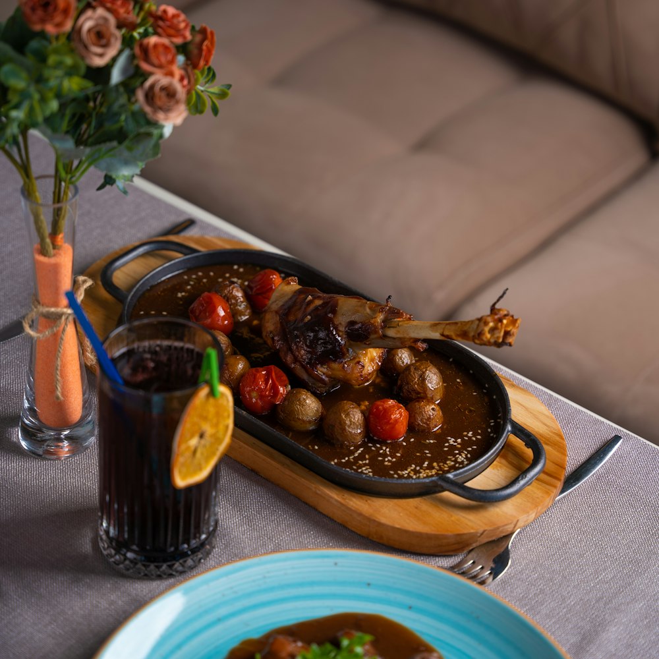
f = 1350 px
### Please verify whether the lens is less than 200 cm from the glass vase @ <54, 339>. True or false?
True.

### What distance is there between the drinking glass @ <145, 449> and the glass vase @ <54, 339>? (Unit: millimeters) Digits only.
131

